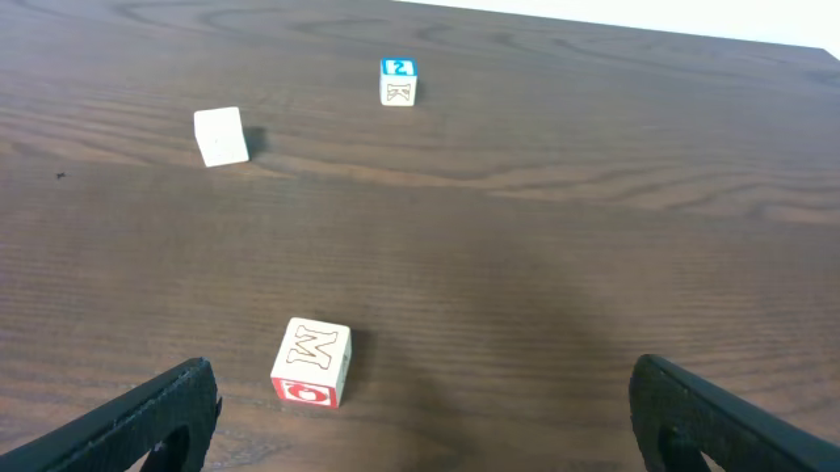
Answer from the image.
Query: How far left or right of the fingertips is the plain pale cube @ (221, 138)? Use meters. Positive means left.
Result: +0.140
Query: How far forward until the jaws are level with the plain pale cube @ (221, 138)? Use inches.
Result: 9.0
